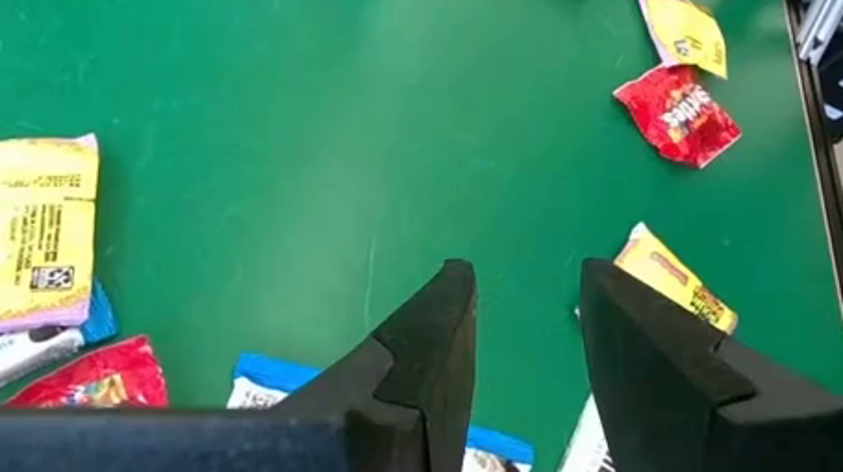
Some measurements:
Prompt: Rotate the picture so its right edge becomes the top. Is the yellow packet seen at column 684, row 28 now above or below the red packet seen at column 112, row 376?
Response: Above.

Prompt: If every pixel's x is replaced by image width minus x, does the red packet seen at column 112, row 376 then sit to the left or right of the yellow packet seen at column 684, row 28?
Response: Right.

